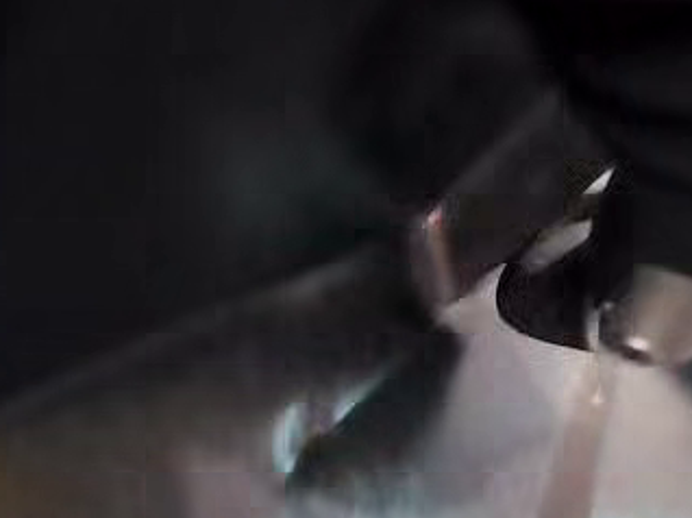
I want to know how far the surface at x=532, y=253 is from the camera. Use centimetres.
The depth is 10.6 cm.

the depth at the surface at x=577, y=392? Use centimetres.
It's roughly 12.3 cm from the lens.

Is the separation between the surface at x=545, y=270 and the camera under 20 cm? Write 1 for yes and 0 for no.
1

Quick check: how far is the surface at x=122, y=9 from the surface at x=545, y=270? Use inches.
Close to 2.7 in.

